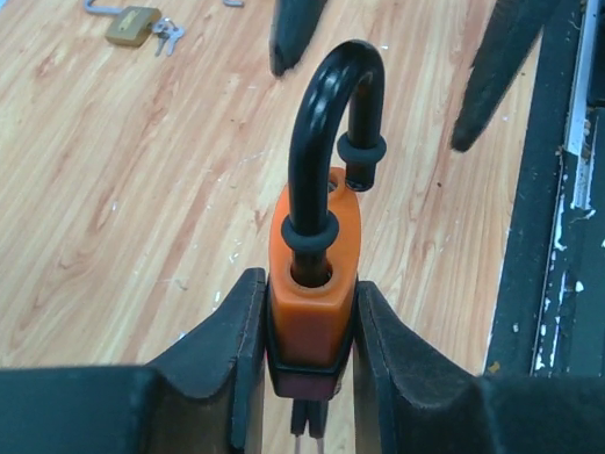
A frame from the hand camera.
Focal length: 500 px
What distance is the spot at pixel 443,258 from the camera at, in inches? Answer: About 15.1in
Need depth of the spot at pixel 89,208 from the camera. (in inches) Answer: About 19.3in
Say which is more distant from the camera: the spot at pixel 229,206 or the spot at pixel 540,262. Answer: The spot at pixel 229,206
Give me the range from the camera to the spot at pixel 527,184. (in inches) Answer: About 15.7in
Between the spot at pixel 472,359 and the spot at pixel 431,209, how much farther out is the latter, in inches? Answer: About 2.5in
Estimate the true distance between the spot at pixel 472,359 and the spot at pixel 527,184. (in inches) Answer: About 6.0in
